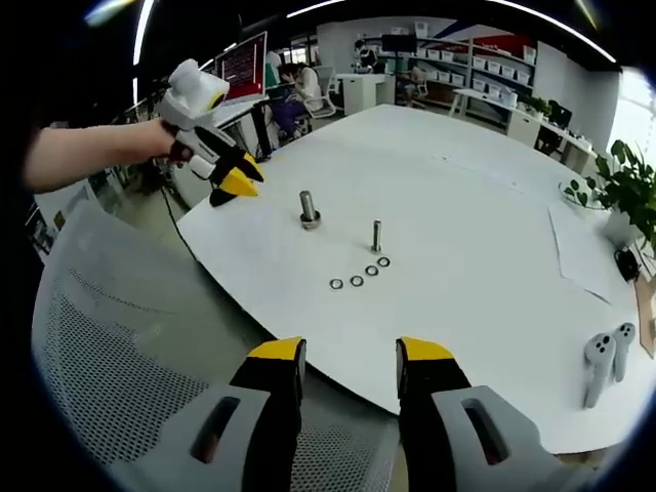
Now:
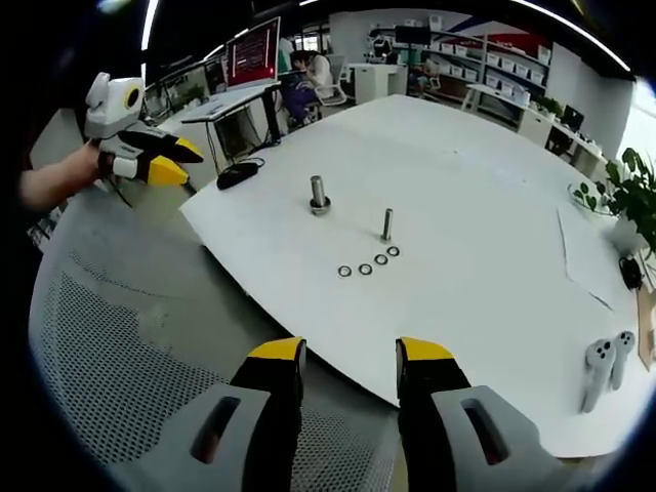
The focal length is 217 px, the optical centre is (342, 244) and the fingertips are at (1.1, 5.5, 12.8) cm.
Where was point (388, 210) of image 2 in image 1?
[377, 222]
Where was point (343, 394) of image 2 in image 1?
[341, 403]
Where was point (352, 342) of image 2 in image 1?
[347, 353]
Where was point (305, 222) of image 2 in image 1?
[296, 237]
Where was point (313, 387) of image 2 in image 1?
[310, 397]
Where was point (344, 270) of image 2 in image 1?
[336, 283]
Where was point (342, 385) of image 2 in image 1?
[340, 395]
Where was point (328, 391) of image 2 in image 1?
[326, 400]
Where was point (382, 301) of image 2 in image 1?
[375, 311]
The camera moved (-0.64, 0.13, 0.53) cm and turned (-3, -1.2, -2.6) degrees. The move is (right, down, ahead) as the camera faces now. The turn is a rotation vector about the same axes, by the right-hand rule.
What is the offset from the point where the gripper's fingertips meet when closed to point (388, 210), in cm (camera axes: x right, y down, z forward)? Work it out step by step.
Same point in image 1: (377, 222)
Lens distortion: small
Without the rotation = (377, 222) rotated by (3, 1.2, 2.6) degrees = (383, 212)
Shift in x = 383 − 388 = -5 px, too small to triangulate
Depth ≈ 28.2 cm
Right of the camera = (x − centre x) × depth ÷ focal length = (388 − 342) × 28.2 ÷ 217 = 6.0 cm
Down from the camera = (y − centre y) × depth ÷ focal length = (210 − 244) × 28.2 ÷ 217 = -4.4 cm
Offset = (right, down, depth) − fingertips = (6.0, -4.4, 28.2) − (1.1, 5.5, 12.8) = (4.9, -9.9, 15.4) cm
Between the fingers? no
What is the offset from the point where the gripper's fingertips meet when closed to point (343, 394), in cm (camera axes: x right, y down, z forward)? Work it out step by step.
Same point in image 1: (341, 403)
Lens distortion: too large to triangulate
Depth ≈ 20.0 cm
Right of the camera ≈ 0.1 cm
Down from the camera ≈ 16.8 cm
Offset = (right, down, depth) − fingertips = (0.1, 16.8, 20.0) − (1.1, 5.5, 12.8) = (-1.0, 11.3, 7.2) cm
Between the fingers? no
